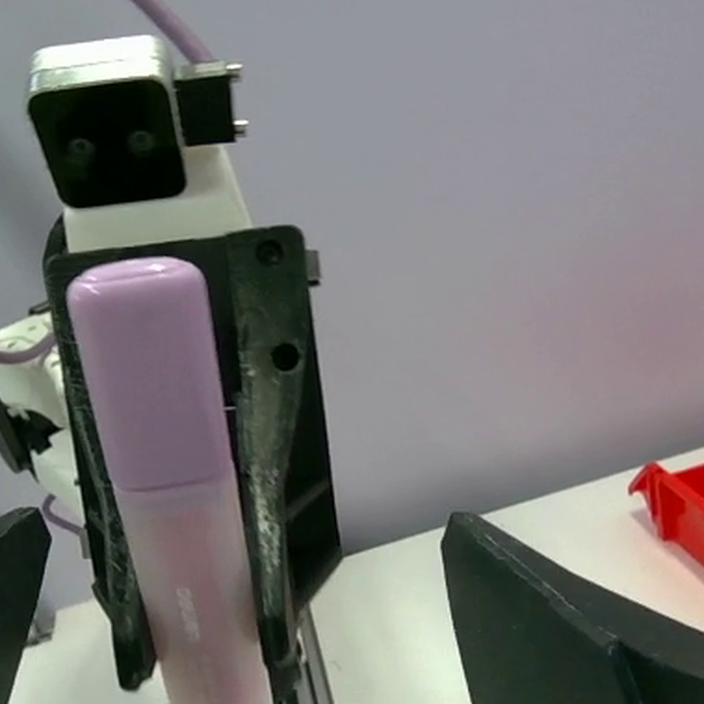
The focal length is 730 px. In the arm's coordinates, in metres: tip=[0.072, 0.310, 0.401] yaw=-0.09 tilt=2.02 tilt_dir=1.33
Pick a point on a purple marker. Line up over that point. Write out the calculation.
Purple marker: at (138, 311)
Where the gripper would land: (254, 568)
Error right in the picture ≈ -0.002 m
Error up in the picture ≈ -0.009 m (measured in the arm's xy plane; from this camera angle, the point appears above the landing spot)
Picture right, in the arm's axes = (cos(yaw), sin(yaw)) = (cos(-0.09), sin(-0.09)) = (0.996, -0.090)
Picture up, in the arm's axes = (-sin(yaw), cos(yaw)) = (0.090, 0.996)
Move = error right × picture right + error up × picture up = -0.002 × (0.996, -0.090) + (-0.009) × (0.090, 0.996) = (-0.003, -0.009) m
New position = tip + move = (0.072, 0.310) + (-0.003, -0.009) = (0.069, 0.301) m
Length of the move = √((-0.003)² + (-0.009)²) = 0.009 m
Lined up before the move (within 0.02 m)? 0.009 < 0.02, so yes
